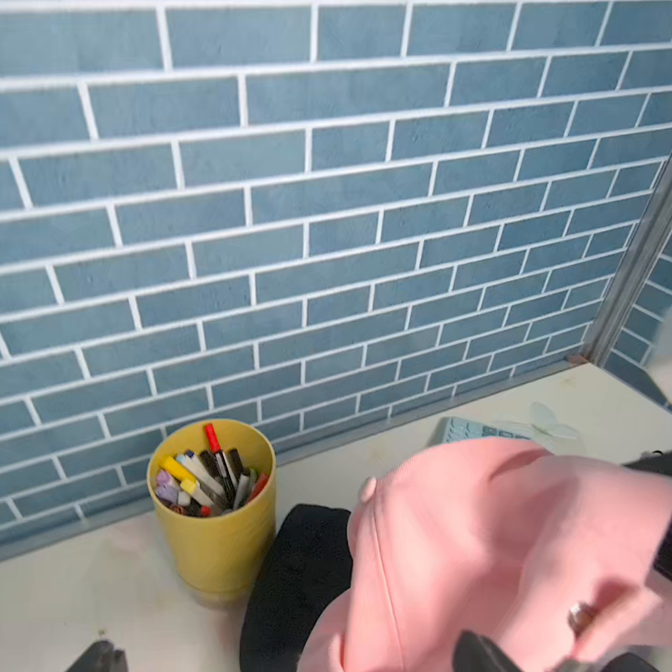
The Euclidean distance from the gripper fingertips to the small silver buckle at pixel [578, 611] is 11.8 centimeters.
The Euclidean distance from the gripper fingertips to the pink strap at pixel [621, 602] is 12.9 centimeters.
